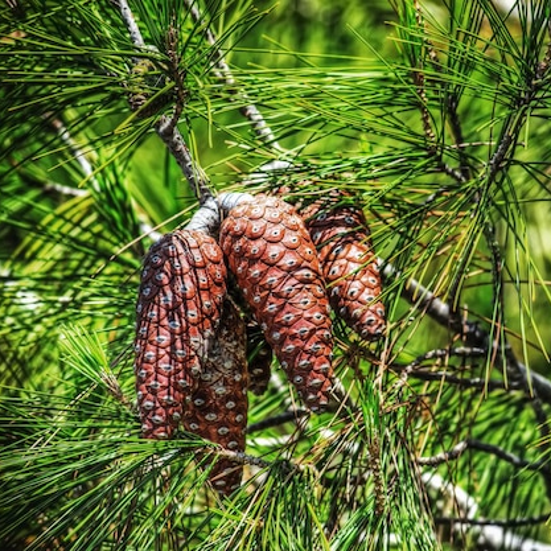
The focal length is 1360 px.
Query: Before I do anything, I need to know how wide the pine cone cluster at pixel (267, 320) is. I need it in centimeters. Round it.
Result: Best guess: 12 centimeters.
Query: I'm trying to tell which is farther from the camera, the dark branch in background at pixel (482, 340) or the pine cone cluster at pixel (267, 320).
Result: That's the dark branch in background.
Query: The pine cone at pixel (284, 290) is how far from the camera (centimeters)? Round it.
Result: The depth is 54 centimeters.
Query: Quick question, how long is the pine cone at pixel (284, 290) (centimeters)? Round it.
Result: About 9 centimeters.
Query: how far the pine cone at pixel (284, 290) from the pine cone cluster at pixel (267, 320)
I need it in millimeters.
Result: Roughly 15 millimeters in a straight line.
